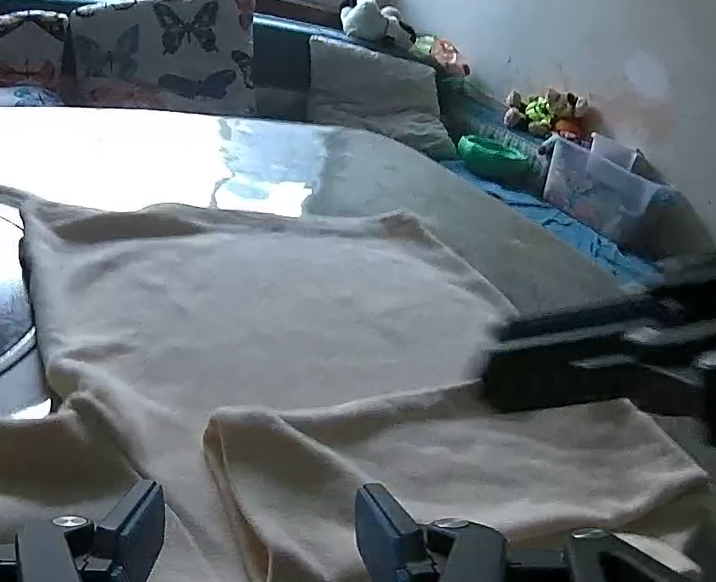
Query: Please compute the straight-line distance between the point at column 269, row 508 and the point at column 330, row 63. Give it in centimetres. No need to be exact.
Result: 225 cm.
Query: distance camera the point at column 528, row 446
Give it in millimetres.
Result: 269 mm.
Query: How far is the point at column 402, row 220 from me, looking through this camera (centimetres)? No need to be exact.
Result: 47 cm.
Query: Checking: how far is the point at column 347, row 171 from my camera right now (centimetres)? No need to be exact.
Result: 62 cm.
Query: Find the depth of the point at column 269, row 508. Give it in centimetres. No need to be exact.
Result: 19 cm.
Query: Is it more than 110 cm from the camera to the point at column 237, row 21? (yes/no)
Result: Yes.
